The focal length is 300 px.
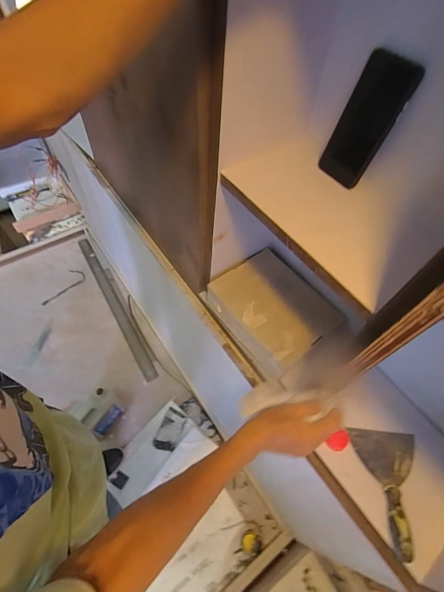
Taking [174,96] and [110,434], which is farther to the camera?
[110,434]

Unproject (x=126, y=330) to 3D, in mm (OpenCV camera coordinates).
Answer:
(-479, 171, 1498)

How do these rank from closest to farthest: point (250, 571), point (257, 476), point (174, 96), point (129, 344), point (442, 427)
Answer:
1. point (174, 96)
2. point (442, 427)
3. point (250, 571)
4. point (257, 476)
5. point (129, 344)

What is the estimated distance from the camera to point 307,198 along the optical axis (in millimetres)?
527

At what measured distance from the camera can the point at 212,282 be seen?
705 millimetres

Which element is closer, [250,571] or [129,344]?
[250,571]

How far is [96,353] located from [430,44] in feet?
4.902

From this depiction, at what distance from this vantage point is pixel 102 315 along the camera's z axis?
5.086ft

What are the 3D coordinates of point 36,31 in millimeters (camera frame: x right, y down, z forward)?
(-129, -184, 208)

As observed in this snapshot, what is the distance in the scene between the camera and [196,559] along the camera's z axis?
1029mm

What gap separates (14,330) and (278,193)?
1468 millimetres

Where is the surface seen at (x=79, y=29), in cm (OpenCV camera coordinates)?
(-9.7, -18.2, 20.4)

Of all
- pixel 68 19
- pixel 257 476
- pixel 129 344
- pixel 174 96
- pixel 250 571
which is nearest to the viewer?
pixel 68 19

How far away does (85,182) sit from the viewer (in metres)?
1.445

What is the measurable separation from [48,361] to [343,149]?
1.442 metres

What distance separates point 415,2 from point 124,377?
1.407 m

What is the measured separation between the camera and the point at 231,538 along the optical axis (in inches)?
42.03

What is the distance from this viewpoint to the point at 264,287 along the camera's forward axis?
0.701m

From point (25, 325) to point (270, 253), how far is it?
4.302 ft

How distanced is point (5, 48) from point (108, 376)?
4.310 feet

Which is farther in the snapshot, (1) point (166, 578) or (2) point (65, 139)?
(2) point (65, 139)

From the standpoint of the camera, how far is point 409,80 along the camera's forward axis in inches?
15.22

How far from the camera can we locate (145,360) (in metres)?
1.410
